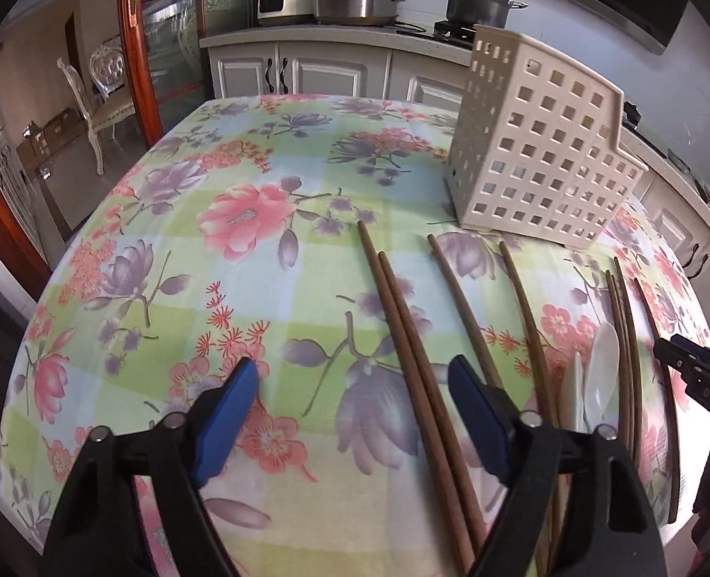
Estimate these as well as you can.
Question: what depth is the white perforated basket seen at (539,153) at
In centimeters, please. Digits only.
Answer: 14.8

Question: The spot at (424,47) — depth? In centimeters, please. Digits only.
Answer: 50.4

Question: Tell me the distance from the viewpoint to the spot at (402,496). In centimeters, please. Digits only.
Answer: 10.8

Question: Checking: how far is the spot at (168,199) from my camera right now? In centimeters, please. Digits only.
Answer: 21.6

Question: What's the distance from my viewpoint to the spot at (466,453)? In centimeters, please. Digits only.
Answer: 12.1

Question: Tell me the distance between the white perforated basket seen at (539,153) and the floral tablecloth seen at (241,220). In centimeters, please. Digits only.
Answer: 21.4

